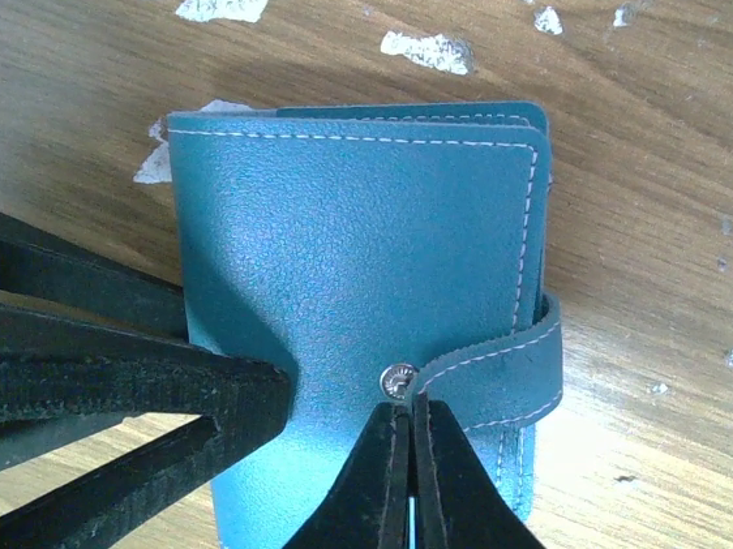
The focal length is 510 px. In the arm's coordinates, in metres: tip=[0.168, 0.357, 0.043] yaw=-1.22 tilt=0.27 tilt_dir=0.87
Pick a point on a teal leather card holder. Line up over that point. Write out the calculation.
Teal leather card holder: at (363, 241)
Going straight down, the gripper lands at: (412, 431)
Error right in the image ≈ -0.011 m
Error up in the image ≈ 0.035 m
Image right, in the arm's axes = (cos(yaw), sin(yaw)) = (cos(-1.22), sin(-1.22)) = (0.344, -0.939)
Image up, in the arm's axes = (-sin(yaw), cos(yaw)) = (0.939, 0.344)
Move = error right · image right + error up · image up = -0.011 · (0.344, -0.939) + 0.035 · (0.939, 0.344) = (0.029, 0.022) m
Goal = tip + move = (0.168, 0.357) + (0.029, 0.022) = (0.197, 0.379) m
Length of the move = √(0.029² + 0.022²) = 0.036 m
Lined up to begin with (within 0.02 m)? 0.036 ≥ 0.02, so no
